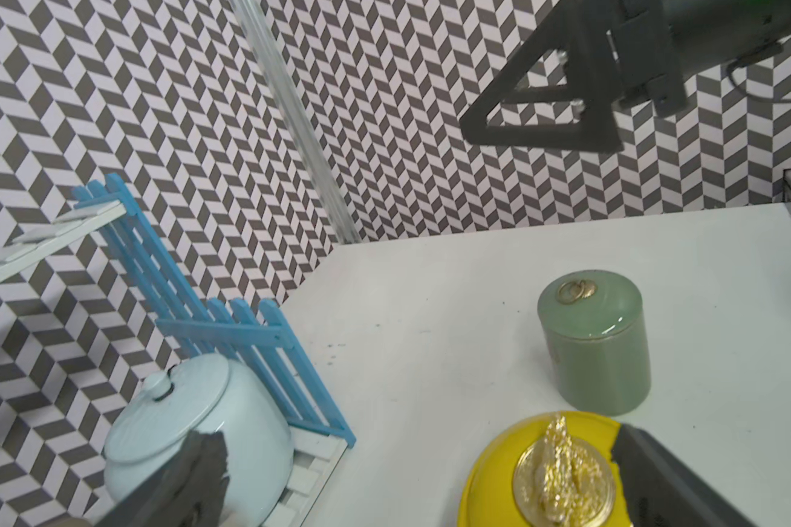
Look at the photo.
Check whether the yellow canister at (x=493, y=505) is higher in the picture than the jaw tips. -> No.
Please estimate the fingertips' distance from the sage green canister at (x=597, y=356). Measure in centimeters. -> 27.0 cm.
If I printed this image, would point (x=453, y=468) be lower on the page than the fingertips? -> Yes.
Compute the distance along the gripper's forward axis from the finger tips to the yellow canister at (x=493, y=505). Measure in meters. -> 0.063 m.
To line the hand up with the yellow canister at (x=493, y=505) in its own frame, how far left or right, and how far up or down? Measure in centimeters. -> Right by 4.9 cm, then down by 13.8 cm.
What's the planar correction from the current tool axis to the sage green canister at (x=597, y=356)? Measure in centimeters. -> Right by 15.1 cm, then down by 14.6 cm.
